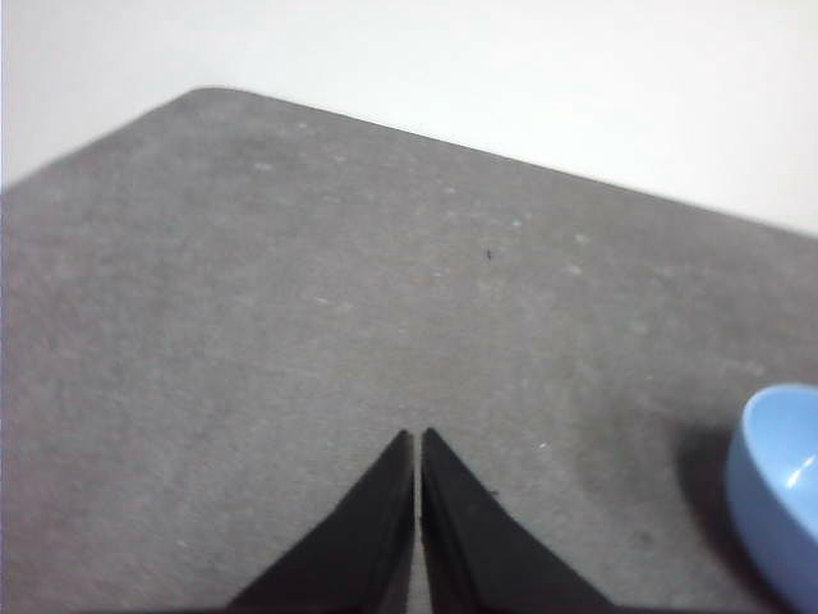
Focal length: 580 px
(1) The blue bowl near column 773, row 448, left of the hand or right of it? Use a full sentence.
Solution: Relative to the end effector, the blue bowl near column 773, row 448 falls on the right.
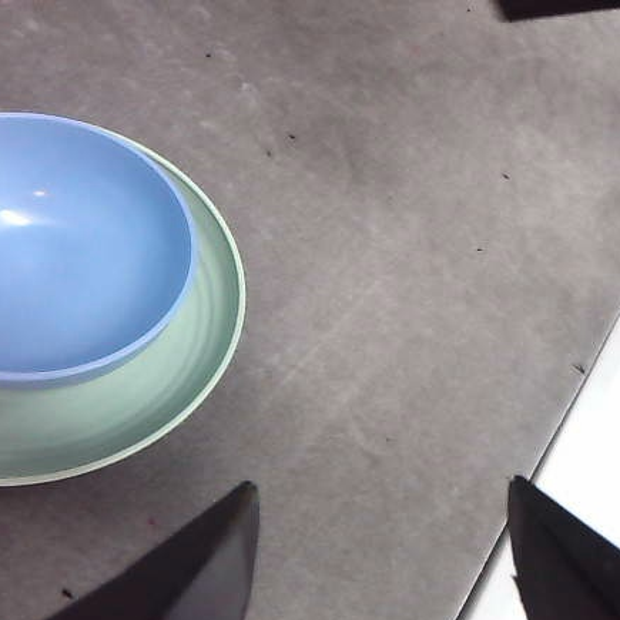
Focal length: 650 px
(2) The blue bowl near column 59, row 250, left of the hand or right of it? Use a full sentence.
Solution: Relative to the end effector, the blue bowl near column 59, row 250 falls on the left.
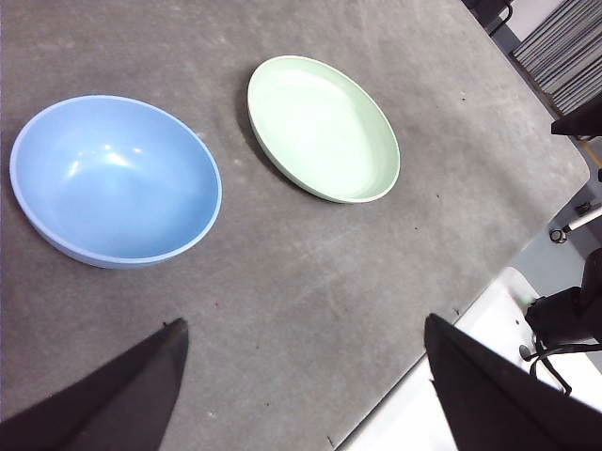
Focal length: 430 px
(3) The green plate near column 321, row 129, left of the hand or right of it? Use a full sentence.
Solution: Relative to the end effector, the green plate near column 321, row 129 falls on the right.
